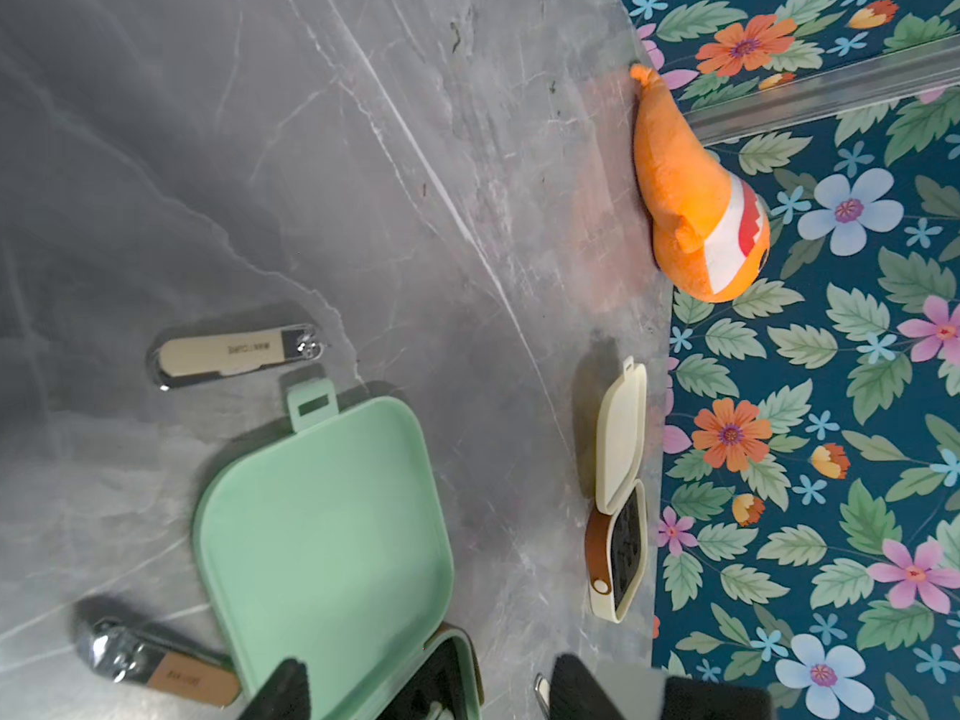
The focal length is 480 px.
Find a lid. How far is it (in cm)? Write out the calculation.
Position in the image: (320, 531)
Edge pixels: (231, 649), (425, 448)
Apparent size = sqrt((425 - 231)^2 + (649 - 448)^2) = 279 px
Real size: about 11.2 cm
Depth = focal length * real size / apparent size = 480 * 11.2 / 279 = 19.3 cm
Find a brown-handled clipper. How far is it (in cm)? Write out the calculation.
Position in the image: (191, 360)
Edge pixels: (148, 368), (319, 336)
Apparent size = sqrt((319 - 148)^2 + (368 - 336)^2) = 174 px
Real size: about 5.8 cm
Depth = focal length * real size / apparent size = 480 * 5.8 / 174 = 16.0 cm
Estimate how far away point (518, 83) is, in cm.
29.3
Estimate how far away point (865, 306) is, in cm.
55.2
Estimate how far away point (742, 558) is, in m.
0.624
